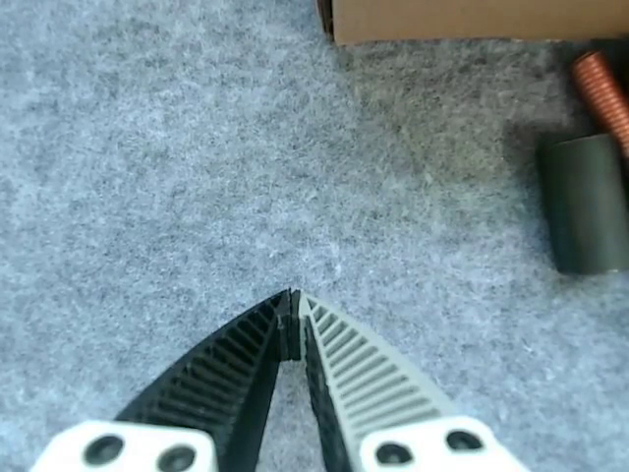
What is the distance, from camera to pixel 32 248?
0.129 metres

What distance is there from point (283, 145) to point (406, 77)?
0.127 ft

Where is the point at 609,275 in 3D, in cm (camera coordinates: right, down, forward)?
(8.0, 1.1, 12.0)

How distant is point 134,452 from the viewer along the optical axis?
2.70 inches

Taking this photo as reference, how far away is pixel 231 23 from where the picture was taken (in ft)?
0.413

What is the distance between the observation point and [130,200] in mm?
127

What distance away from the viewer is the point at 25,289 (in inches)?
5.11

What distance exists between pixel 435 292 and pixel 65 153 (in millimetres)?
113

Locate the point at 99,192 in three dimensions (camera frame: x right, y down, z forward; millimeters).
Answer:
(-62, -12, 128)

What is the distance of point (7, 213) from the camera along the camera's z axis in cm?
13.0

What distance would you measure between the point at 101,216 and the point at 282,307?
59 millimetres

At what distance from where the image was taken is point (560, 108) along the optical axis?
120 millimetres

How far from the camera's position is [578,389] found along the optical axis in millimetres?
121

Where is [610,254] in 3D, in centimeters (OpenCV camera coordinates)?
(7.0, 0.5, 10.5)

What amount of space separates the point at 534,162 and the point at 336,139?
0.177 ft

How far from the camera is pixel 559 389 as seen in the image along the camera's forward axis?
0.121m

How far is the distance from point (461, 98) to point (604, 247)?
5.2 cm

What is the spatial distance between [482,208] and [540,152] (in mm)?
20
